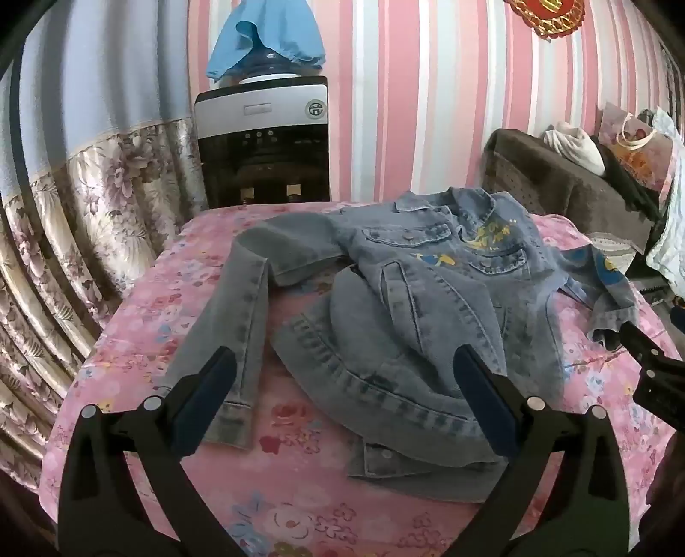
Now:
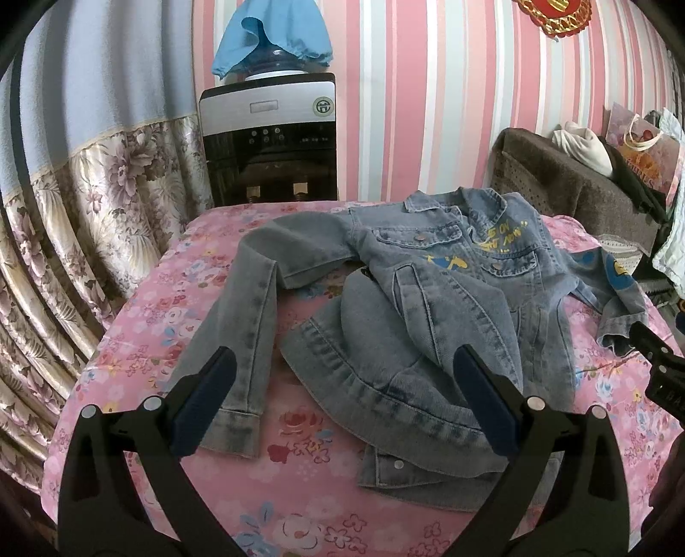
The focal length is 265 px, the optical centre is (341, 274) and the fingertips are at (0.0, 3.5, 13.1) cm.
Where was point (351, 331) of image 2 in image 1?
[339, 325]
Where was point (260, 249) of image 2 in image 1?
[252, 248]
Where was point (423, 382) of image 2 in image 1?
[408, 372]
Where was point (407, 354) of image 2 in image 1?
[392, 346]
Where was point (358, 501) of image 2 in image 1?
[347, 490]
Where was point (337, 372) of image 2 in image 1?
[326, 365]
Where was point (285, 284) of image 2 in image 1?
[277, 282]
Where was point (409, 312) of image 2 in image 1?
[395, 305]
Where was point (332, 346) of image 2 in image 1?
[321, 340]
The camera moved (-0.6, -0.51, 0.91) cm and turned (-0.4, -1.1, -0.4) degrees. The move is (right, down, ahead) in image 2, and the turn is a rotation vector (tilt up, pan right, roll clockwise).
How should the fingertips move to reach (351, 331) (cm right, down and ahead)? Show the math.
Match in image 1: (339, 325)
Lens distortion: small
Without the rotation = (339, 325) rotated by (0.4, 1.1, 0.4) degrees = (344, 323)
Shift in y = 323 - 331 = -8 px, too small to triangulate
Depth ≈ 21.4 cm
Right of the camera = (x - centre x) * depth / focal length = (351 - 341) * 21.4 / 265 = 0.8 cm
Down from the camera = (y - centre y) * depth / focal length = (331 - 274) * 21.4 / 265 = 4.6 cm
Offset = (right, down, depth) - fingertips = (0.8, 4.6, 21.4) - (0.0, 3.5, 13.1) = (0.8, 1.1, 8.3) cm
Is that point where the fingertips would close? no
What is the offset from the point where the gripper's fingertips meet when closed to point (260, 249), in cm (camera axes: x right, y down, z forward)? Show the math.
Match in image 1: (252, 248)
Lens distortion: small
Without the rotation = (252, 248) rotated by (0.4, 1.1, 0.4) degrees = (258, 246)
Shift in y = 246 - 249 = -3 px, too small to triangulate
Depth ≈ 28.7 cm
Right of the camera ≈ -9.1 cm
Down from the camera ≈ -2.8 cm
Offset = (right, down, depth) - fingertips = (-9.1, -2.8, 28.7) - (0.0, 3.5, 13.1) = (-9.1, -6.3, 15.6) cm
Is that point where the fingertips would close? no
